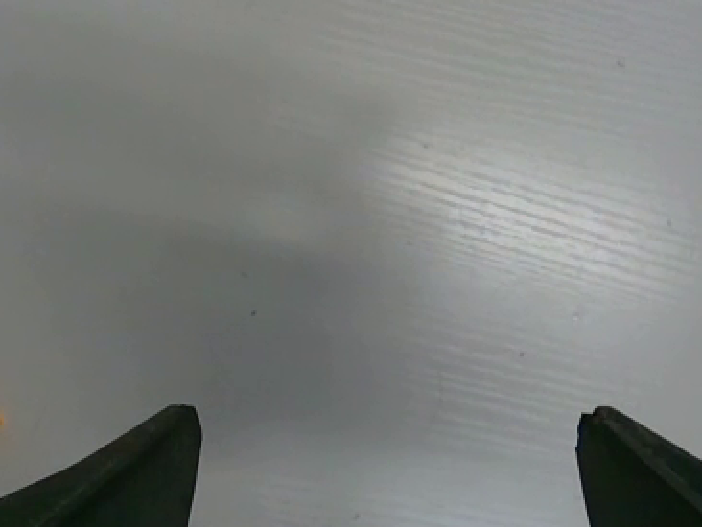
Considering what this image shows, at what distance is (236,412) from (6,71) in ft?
0.471

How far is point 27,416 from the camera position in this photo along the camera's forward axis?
28.3 centimetres

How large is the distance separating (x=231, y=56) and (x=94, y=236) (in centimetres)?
8.0

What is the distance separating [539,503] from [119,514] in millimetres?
219

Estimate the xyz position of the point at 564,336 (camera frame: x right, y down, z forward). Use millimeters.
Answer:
(81, 28, 281)

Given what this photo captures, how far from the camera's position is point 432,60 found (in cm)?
27.0

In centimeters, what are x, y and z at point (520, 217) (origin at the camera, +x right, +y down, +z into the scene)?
(6.3, -1.7, 27.6)

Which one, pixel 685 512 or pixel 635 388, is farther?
pixel 635 388

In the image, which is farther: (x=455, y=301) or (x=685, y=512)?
(x=455, y=301)

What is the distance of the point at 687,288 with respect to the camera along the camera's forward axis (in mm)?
279

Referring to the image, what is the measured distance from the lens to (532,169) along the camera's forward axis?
0.900 feet

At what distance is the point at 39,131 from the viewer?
0.893 feet

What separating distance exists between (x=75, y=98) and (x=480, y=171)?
0.144 m

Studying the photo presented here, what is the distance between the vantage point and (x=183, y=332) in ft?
0.919

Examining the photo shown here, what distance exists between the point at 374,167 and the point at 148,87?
8.3 cm

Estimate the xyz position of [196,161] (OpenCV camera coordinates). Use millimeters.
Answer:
(-54, -36, 274)

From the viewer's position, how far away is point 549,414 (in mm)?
284

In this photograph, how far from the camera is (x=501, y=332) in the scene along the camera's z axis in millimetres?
281

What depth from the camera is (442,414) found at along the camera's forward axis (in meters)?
0.284

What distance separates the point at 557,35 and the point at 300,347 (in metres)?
0.146

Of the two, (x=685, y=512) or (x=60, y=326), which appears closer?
(x=685, y=512)
